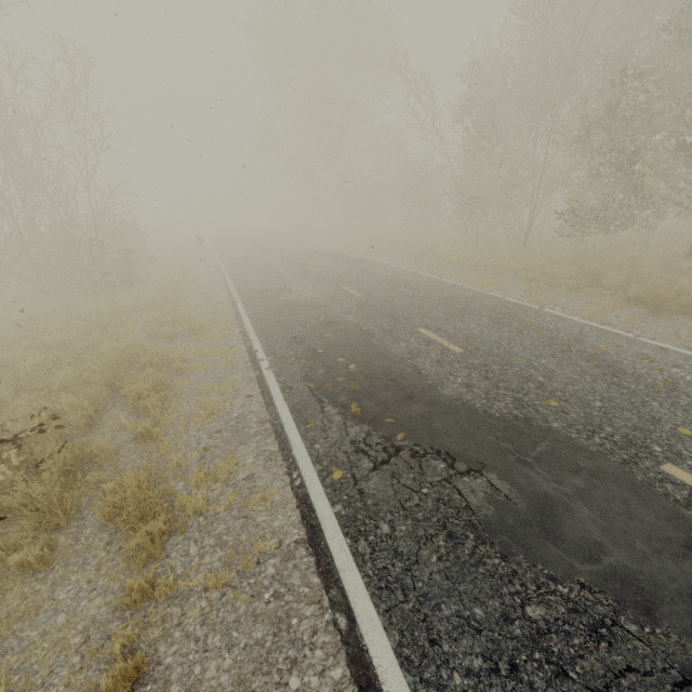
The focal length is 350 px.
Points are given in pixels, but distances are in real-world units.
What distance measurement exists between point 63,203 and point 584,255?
20.8 metres

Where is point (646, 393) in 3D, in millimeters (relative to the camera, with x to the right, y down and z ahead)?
(4478, 702, 5164)

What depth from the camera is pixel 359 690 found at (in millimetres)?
2486

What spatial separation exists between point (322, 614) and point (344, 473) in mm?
1505

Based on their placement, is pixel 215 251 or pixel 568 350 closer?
pixel 568 350

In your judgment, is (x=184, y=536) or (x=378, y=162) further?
(x=378, y=162)

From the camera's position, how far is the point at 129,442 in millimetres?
5484

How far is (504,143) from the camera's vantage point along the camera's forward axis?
1547 centimetres

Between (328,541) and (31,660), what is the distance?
102 inches

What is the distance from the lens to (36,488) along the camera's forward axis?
13.1 ft

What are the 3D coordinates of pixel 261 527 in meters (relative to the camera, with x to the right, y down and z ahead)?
(-0.94, 2.01, 3.85)

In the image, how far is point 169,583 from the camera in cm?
328

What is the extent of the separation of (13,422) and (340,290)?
8.85m

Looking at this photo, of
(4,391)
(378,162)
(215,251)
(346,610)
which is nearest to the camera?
(346,610)

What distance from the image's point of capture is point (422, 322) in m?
8.52

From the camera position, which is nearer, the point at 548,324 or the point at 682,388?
the point at 682,388

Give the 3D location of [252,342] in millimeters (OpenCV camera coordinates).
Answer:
(-2321, -94, 8586)

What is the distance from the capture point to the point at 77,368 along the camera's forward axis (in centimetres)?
861

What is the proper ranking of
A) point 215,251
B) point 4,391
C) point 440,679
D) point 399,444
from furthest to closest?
point 215,251, point 4,391, point 399,444, point 440,679

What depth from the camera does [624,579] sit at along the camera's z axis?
284 centimetres

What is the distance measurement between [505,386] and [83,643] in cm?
581

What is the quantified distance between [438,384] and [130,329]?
30.6ft
